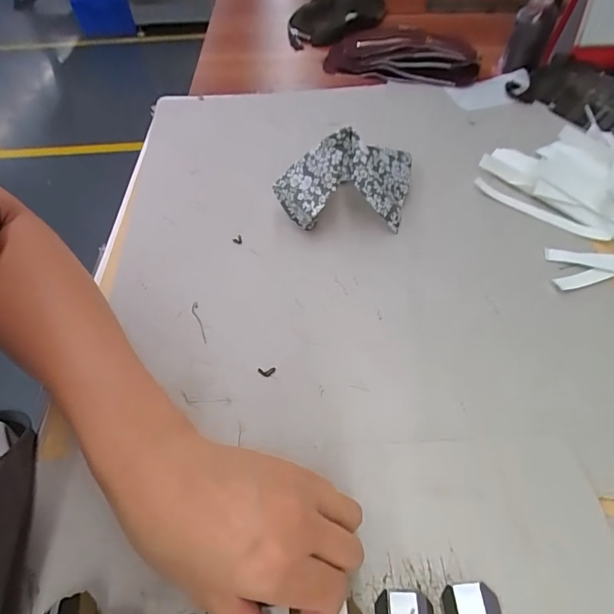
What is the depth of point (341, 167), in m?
0.399
